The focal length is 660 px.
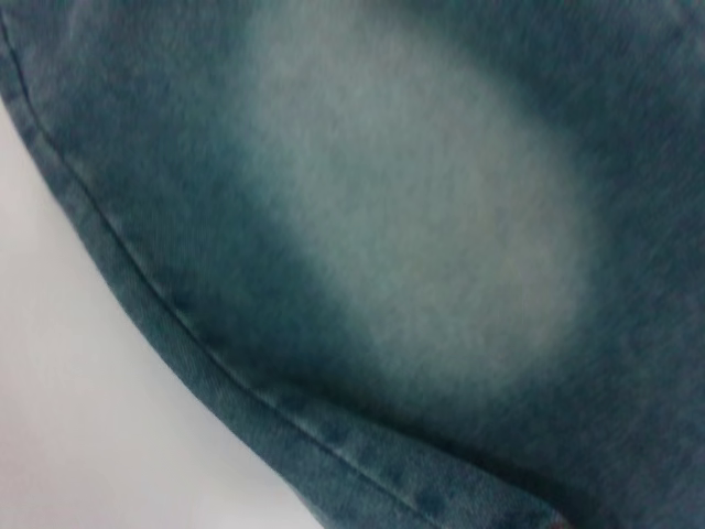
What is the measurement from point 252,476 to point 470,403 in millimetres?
80

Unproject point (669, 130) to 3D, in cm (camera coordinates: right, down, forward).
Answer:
(9.9, -4.3, 21.5)

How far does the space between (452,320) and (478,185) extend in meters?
0.048

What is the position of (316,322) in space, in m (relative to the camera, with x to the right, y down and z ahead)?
(-0.016, 0.020, 0.239)

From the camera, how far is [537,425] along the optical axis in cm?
21.3

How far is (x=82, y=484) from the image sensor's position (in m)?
0.250

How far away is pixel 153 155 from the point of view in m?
0.269

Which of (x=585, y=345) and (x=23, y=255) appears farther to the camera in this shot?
(x=23, y=255)

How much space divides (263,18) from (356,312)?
123 mm

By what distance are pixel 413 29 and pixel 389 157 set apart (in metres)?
0.048

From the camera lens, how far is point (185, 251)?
0.258 metres

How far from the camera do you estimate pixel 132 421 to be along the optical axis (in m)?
0.250

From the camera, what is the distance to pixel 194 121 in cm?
26.6

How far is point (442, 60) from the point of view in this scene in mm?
243

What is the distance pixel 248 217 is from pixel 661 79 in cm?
15.0

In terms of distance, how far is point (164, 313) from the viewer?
0.256 metres

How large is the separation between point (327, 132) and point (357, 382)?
9.3 centimetres

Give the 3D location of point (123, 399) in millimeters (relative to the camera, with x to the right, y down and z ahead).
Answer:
(-89, 50, 253)

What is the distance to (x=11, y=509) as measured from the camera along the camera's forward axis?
25.5cm

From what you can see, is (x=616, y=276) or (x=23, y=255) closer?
(x=616, y=276)
